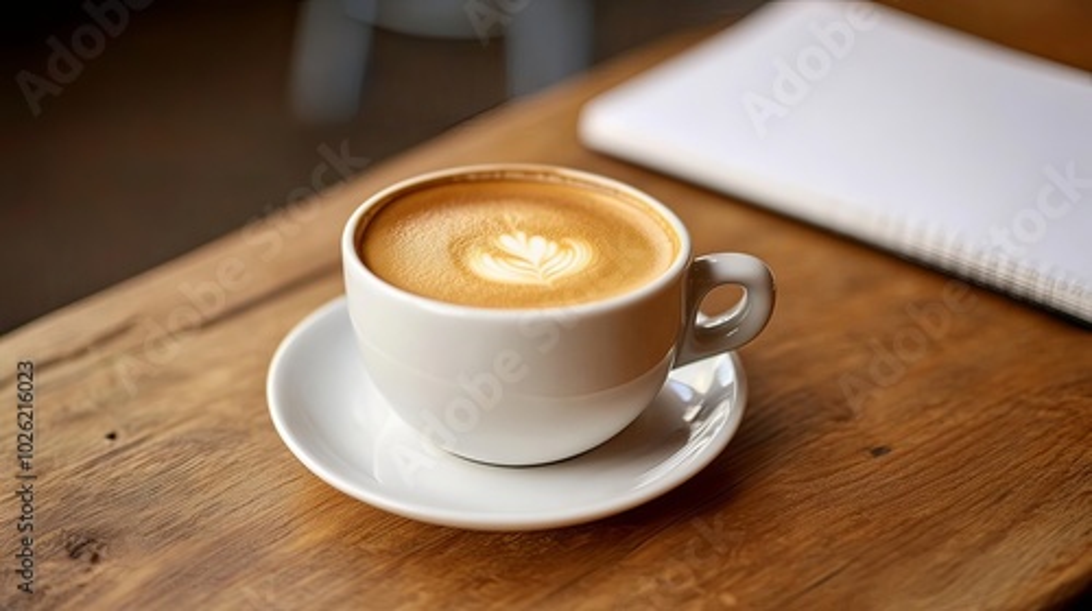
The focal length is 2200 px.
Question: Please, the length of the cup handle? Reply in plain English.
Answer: The physical length of the cup handle comes to roughly 4.0 centimetres.

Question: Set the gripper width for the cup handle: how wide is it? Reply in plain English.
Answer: The cup handle measures 2.7 centimetres across.

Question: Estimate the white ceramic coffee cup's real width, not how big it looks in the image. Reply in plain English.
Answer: Side to side, the width of the white ceramic coffee cup is about 8.6 centimetres.

